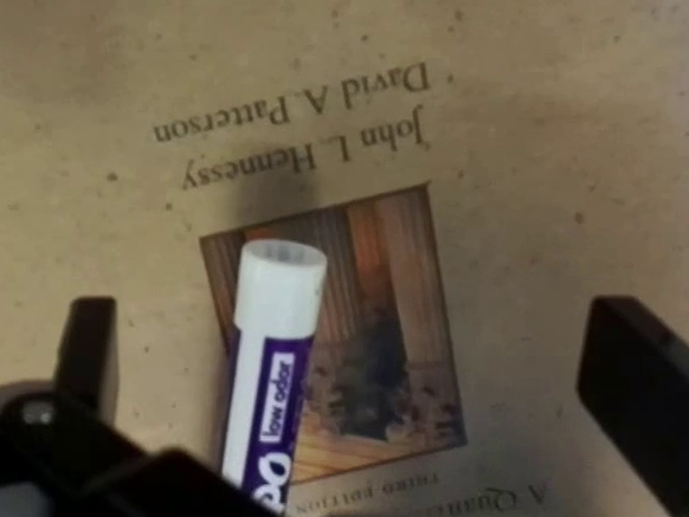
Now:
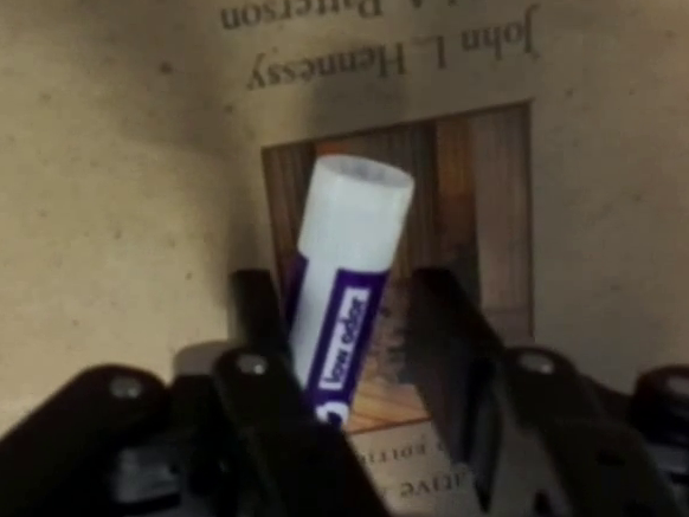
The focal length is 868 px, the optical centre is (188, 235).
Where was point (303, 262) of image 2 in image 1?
[238, 333]
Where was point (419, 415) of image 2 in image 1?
[366, 462]
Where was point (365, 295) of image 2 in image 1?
[291, 358]
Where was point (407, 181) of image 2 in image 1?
[322, 258]
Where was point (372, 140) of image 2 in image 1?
[293, 225]
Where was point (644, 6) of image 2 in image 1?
[515, 99]
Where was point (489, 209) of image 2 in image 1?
[403, 278]
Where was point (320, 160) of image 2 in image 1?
[247, 245]
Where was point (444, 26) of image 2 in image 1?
[344, 127]
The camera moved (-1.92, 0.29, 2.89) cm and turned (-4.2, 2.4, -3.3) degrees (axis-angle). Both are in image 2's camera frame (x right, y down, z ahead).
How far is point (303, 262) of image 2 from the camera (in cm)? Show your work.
Same point in image 1: (238, 333)
Lens distortion: small
Corrected for the turn = (238, 333) rotated by (4.2, -2.4, 3.3) degrees = (198, 271)
Shift in x = 198 - 303 = -105 px
Pixels from centre = 198 - 188 = 10 px
Depth = (focal length * move right - pixels from centre * move ahead) / shift = (868 * (-1.92) - 10 * 2.89) / (-105) = (-1666.56 - 28.9) / (-105) = -1695.46 / (-105) = 16.1 cm
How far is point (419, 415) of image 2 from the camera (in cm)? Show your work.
Same point in image 1: (366, 462)
Lens distortion: small
Corrected for the turn = (366, 462) rotated by (4.2, -2.4, 3.3) degrees = (315, 402)
Shift in x = 315 - 419 = -104 px
Pixels from centre = 315 - 188 = 127 px
Depth = (focal length * move right - pixels from centre * move ahead) / shift = (868 * (-1.92) - 127 * 2.89) / (-104) = (-1666.56 - 367.03) / (-104) = -2033.59 / (-104) = 19.6 cm
